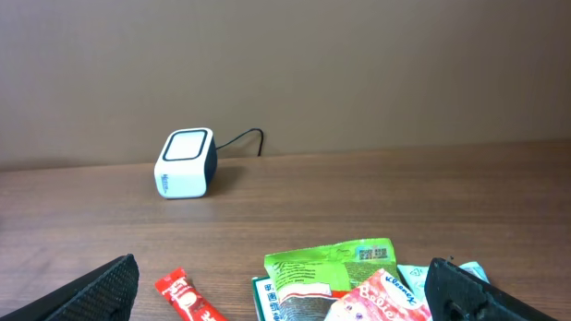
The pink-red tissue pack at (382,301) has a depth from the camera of 0.237 m.
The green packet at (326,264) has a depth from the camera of 0.289 m.
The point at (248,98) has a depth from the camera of 0.601 m.
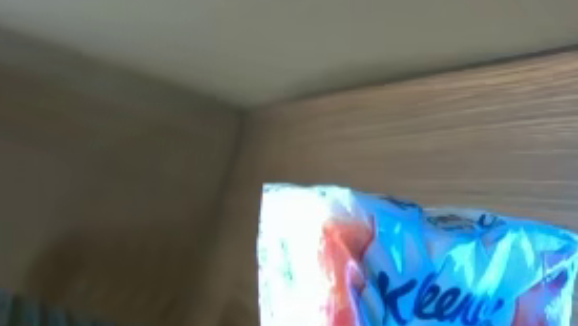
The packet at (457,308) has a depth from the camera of 0.097 m.
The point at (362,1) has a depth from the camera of 0.353 m.
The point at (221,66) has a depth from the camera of 0.644 m.
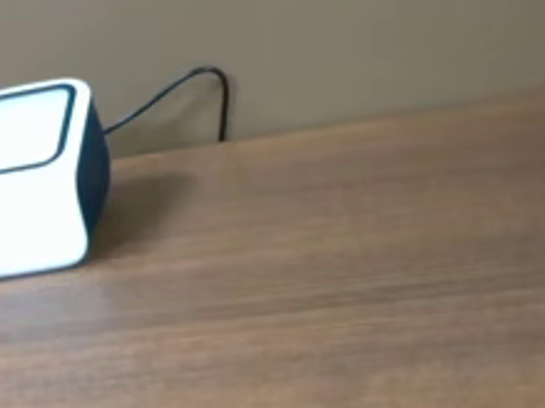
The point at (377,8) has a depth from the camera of 0.585 m.
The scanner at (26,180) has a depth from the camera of 0.508 m.
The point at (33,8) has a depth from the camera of 0.613 m.
